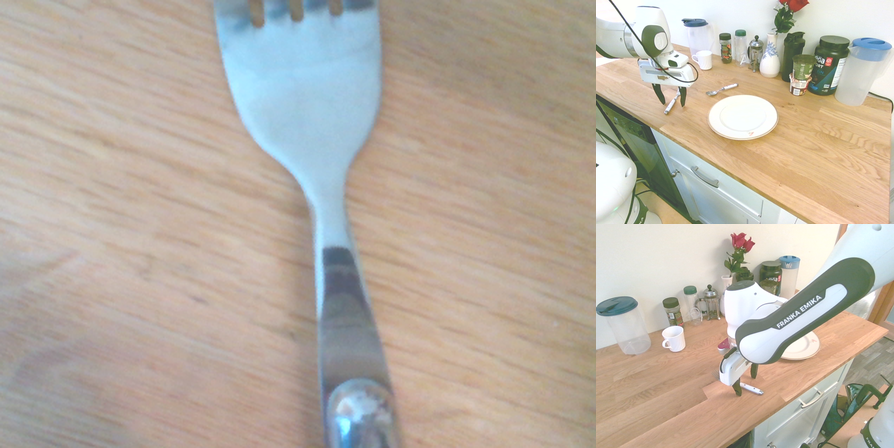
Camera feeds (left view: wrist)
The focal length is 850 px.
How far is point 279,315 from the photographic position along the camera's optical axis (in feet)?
0.47

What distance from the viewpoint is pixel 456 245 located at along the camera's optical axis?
14.5 cm

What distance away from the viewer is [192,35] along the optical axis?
139 millimetres

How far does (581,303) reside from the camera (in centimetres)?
14.7

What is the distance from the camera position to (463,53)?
5.65 inches

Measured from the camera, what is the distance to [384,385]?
13.6cm

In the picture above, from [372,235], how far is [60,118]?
0.182 ft

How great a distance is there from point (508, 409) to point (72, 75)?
0.09 m

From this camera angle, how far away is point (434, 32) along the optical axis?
143 millimetres

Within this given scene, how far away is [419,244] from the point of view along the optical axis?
14.5 cm

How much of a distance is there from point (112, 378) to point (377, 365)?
0.143 ft

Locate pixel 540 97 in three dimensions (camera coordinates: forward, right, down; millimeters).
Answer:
(145, 40, -21)

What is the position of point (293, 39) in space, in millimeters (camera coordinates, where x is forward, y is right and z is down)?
(140, -1, -30)

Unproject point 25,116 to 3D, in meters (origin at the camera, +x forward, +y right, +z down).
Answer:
(0.138, -0.045, -0.018)

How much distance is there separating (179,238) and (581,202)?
0.220 feet

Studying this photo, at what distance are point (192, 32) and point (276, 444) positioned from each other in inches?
2.74

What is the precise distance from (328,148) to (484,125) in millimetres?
27

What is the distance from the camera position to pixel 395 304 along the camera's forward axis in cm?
14.5
